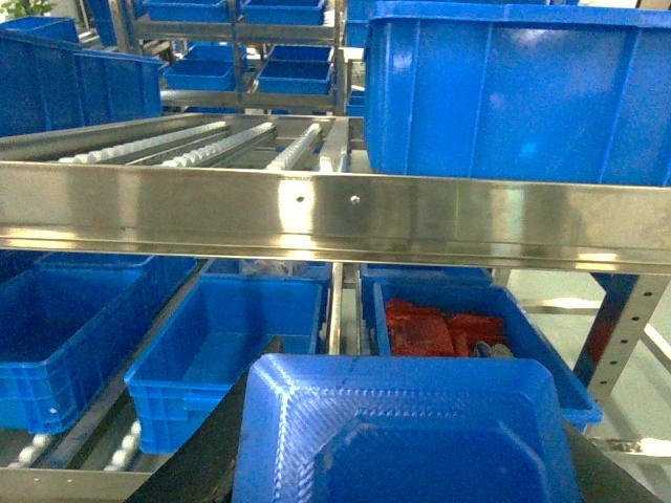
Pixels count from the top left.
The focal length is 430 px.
camera to the point at column 522, row 313 distance pls
In mm, please. A rough figure will do. Write numbers in words.
Nine hundred eighty-two millimetres
Taking depth into account, what's the distance between the point at column 594, row 211 and the point at column 522, row 313, in mm? A rough figure will do. Write numbers in words.
Five hundred ninety-five millimetres
Tell me the distance from the camera to the point at column 122, row 313. In mm, please. A rough figure will do. Write numbers in words.
One thousand three millimetres
distance from camera to the point at column 594, row 211, in mm? A rough figure will do. Write numbers in words.
Four hundred thirty-four millimetres
